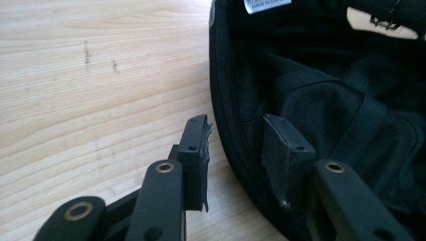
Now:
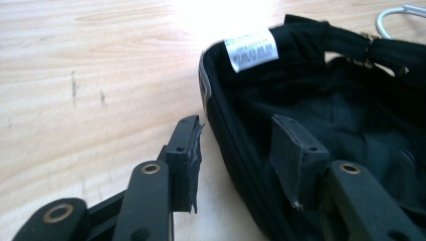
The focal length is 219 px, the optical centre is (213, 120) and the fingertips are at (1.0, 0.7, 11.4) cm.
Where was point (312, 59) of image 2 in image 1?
[332, 12]
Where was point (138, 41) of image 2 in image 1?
[148, 13]
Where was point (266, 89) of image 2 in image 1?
[286, 49]
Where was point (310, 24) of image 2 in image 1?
out of view
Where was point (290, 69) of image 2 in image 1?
[310, 26]
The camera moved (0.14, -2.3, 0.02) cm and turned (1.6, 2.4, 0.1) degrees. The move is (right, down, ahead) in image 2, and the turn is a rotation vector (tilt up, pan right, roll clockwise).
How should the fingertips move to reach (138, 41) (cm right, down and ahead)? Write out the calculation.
Same point in image 1: (148, 13)
Lens distortion: small
Without the rotation = (148, 13) rotated by (-1.6, -2.4, -0.1) degrees = (139, 19)
Disparity in y = 19 - 41 = -22 px
Pixels from centre = 19 - 120 = -101 px
Depth = (focal length * move down - pixels from centre * move ahead) / disparity = (219 * (-2.3) - (-101) * 0.02) / (-22) = (-503.7 - (-2.02)) / (-22) = -501.68 / (-22) = 22.8 cm
Right of the camera = (x - centre x) * depth / focal length = (138 - 213) * 22.8 / 219 = -7.8 cm
Down from the camera = (y - centre y) * depth / focal length = (41 - 120) * 22.8 / 219 = -8.2 cm
From the fingertips = (right, down, depth) - fingertips = (-7.8, -8.2, 22.8) - (1.0, 0.7, 11.4) = (-8.8, -8.9, 11.4) cm
Would closing now pinch that exact spot? no
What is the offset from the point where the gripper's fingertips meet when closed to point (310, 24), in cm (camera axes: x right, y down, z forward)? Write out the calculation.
Same point in image 1: out of view, so can't triangulate
Estimated depth: about 13.8 cm
Right of the camera = (x - centre x) * depth / focal length = (310 - 213) * 13.8 / 219 = 6.1 cm
Down from the camera = (y - centre y) * depth / focal length = (24 - 120) * 13.8 / 219 = -6.0 cm
From the fingertips = (right, down, depth) - fingertips = (6.1, -6.0, 13.8) - (1.0, 0.7, 11.4) = (5.1, -6.7, 2.4) cm
Would closing now pinch that exact spot? no
